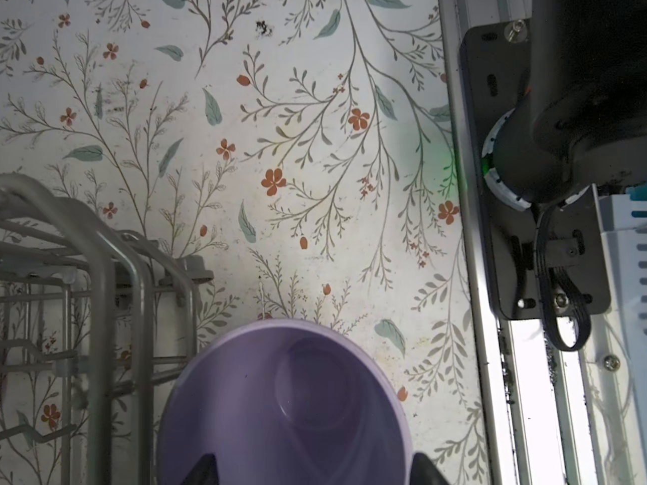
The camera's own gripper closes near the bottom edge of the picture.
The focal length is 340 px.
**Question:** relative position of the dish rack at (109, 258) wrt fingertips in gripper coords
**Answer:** I'd say 5.8 cm to the left, 4.9 cm up and 3.1 cm forward.

